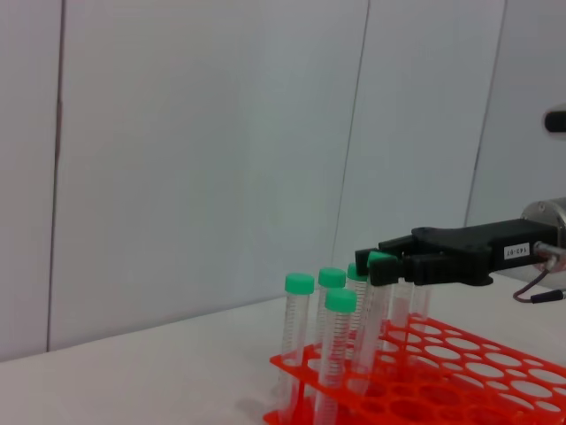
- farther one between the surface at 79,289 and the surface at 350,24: the surface at 350,24
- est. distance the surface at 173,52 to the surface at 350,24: 266 millimetres
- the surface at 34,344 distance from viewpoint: 486 millimetres
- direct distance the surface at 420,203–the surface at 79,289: 573 millimetres
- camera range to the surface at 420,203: 886 millimetres
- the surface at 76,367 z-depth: 463 millimetres
